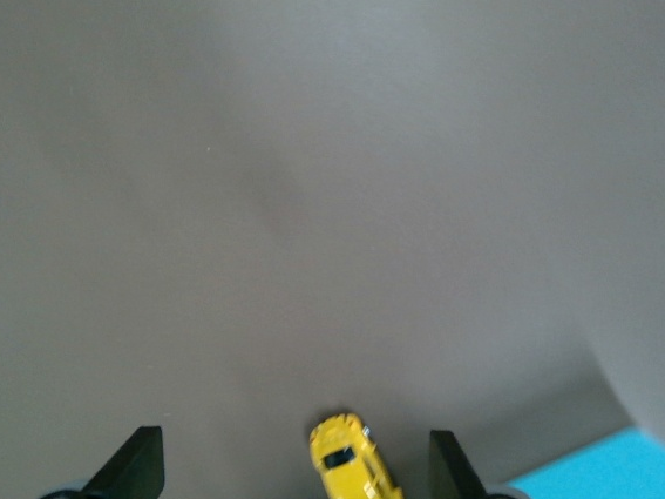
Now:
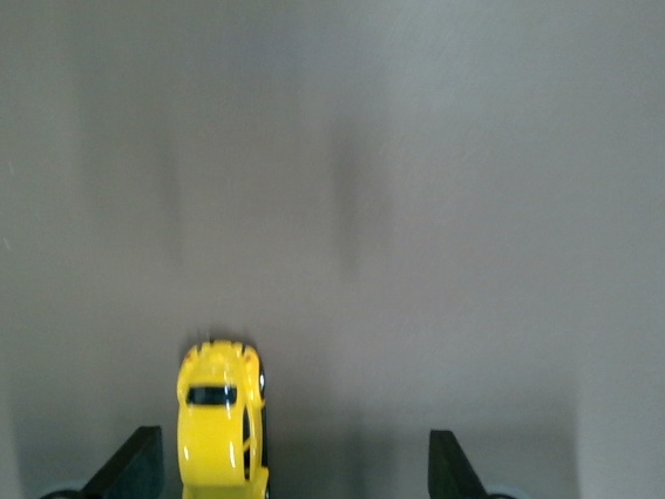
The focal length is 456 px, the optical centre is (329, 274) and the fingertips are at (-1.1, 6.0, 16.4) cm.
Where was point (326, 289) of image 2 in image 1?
[380, 352]
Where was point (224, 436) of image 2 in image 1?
[357, 481]
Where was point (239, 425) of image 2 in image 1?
[364, 469]
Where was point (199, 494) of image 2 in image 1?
out of view
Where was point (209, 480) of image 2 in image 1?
out of view
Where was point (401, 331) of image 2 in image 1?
[442, 357]
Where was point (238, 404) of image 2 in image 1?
[357, 455]
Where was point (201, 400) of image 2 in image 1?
[333, 464]
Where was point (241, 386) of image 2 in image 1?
[354, 443]
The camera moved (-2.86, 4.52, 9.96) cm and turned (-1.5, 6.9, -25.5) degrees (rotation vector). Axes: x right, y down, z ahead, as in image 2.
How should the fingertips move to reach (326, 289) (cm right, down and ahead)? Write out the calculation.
Same point in image 1: (380, 352)
Lens distortion: small
Without the rotation = (380, 352) rotated by (1.5, -6.9, 25.5) degrees = (291, 342)
Disparity in y = 342 - 289 = 53 px
Pixels from centre = 342 - 274 = 68 px
Depth = (focal length × move down - pixels from centre × move ahead) / disparity = (456 × 4.52 - 68 × 9.96) / 53 = (2061.12 - 677.28) / 53 = 1383.84 / 53 = 26.1 cm
Right of the camera = (x - centre x) × depth / focal length = (326 - 329) × 26.1 / 456 = -0.2 cm
Down from the camera = (y - centre y) × depth / focal length = (289 - 274) × 26.1 / 456 = 0.9 cm
Offset = (right, down, depth) - fingertips = (-0.2, 0.9, 26.1) - (-1.1, 6.0, 16.4) = (0.9, -5.1, 9.7) cm
Would the fingertips close on that exact spot? no
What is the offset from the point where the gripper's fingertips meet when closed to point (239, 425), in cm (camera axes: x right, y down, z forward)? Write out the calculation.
Same point in image 1: (364, 469)
Lens distortion: small, but the shift is too small to rely on once the turn is undone
Depth ≈ 23.0 cm
Right of the camera = (x - centre x) × depth / focal length = (239 - 329) × 23.0 / 456 = -4.5 cm
Down from the camera = (y - centre y) × depth / focal length = (425 - 274) × 23.0 / 456 = 7.6 cm
Offset = (right, down, depth) - fingertips = (-4.5, 7.6, 23.0) - (-1.1, 6.0, 16.4) = (-3.4, 1.6, 6.6) cm
Would the fingertips close on that exact spot? no
